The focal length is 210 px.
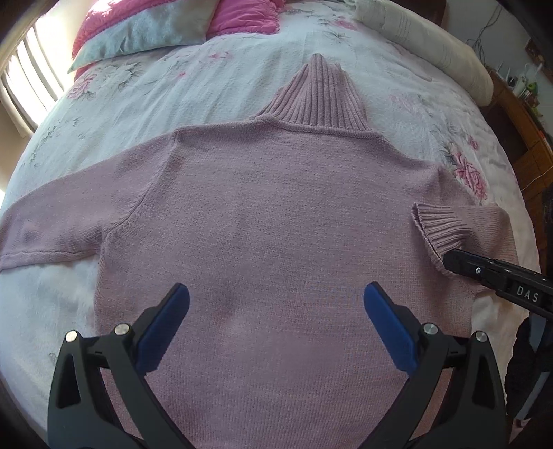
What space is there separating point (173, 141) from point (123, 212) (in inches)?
4.26

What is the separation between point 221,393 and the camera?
0.472 ft

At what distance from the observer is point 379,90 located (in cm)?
28.1

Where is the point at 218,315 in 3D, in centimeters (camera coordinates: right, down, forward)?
(-5.3, 7.8, 17.1)

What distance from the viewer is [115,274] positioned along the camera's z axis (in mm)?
172

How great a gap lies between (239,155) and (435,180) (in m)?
0.252

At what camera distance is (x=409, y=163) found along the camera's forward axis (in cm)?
23.2

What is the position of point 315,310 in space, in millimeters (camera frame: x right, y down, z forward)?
(33, 73, 174)

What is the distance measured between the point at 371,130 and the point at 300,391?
29.8 cm

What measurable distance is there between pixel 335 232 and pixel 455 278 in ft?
0.567

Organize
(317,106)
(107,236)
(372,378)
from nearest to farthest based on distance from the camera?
(372,378) → (107,236) → (317,106)

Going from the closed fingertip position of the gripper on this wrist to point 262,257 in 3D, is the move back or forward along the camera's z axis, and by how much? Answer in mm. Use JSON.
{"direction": "forward", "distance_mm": 59}

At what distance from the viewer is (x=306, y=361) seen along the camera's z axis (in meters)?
0.157

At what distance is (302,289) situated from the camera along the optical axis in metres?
0.181

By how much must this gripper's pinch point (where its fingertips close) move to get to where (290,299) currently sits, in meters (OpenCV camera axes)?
(0.012, 0.029, 0.047)

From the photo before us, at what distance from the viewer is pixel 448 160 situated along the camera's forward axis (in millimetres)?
251

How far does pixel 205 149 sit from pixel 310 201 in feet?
0.463

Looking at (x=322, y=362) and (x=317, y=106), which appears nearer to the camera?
(x=322, y=362)

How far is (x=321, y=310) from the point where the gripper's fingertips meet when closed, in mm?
70

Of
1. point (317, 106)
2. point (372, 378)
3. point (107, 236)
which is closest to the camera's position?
point (372, 378)

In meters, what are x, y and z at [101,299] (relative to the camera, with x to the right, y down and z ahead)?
(-0.188, 0.077, 0.158)

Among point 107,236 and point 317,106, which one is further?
point 317,106

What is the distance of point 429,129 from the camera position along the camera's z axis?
0.873 ft

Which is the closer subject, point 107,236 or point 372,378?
point 372,378

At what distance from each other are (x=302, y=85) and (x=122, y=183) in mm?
282

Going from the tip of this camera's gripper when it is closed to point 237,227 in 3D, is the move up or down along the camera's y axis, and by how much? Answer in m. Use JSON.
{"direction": "up", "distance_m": 0.035}

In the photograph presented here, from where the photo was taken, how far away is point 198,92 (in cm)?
26.5
